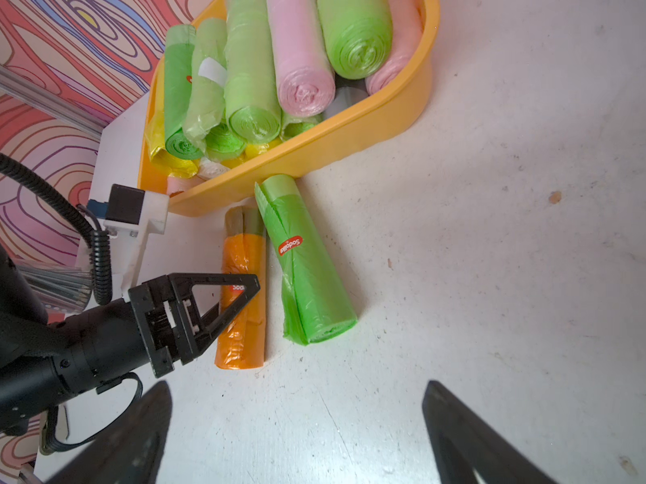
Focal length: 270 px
Input: How far away does the spot at pixel (232, 111) sit from the point where this was shot? A rough figure will do.
Output: 226 mm
Input: Given 100 mm, is the spot at pixel (173, 130) nearer the camera than that? (yes/no)
Output: no
Input: The spot at pixel (37, 219) is how far from the camera? A rough figure will do.
Output: 549 mm
